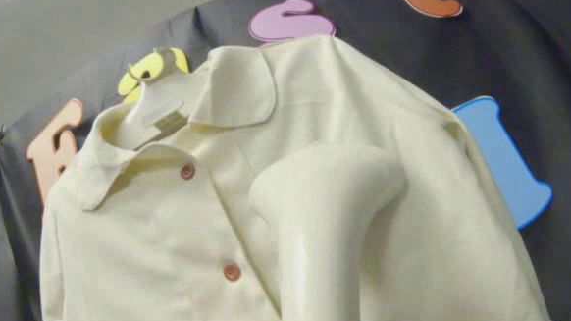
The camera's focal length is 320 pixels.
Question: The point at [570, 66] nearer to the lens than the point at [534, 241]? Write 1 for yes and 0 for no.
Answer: 0

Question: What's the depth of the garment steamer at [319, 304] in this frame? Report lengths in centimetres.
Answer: 11.2 cm

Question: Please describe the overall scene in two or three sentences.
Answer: A cream-coloured, collared garment hangs on a pale hanger in front of a dark backdrop with bright decorations. A smooth, off-white device with a flared head, resembling a garment steamer, is positioned in front of the garment. A plain greyish area is visible at the upper left.

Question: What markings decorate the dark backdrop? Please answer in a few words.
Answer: Colourful, rounded letter-like shapes

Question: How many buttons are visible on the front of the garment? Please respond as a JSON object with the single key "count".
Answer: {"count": 2}

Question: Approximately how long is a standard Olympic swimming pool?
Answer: A standard Olympic swimming pool is 50 metres long.

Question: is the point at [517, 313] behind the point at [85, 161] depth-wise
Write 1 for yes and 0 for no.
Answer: 0

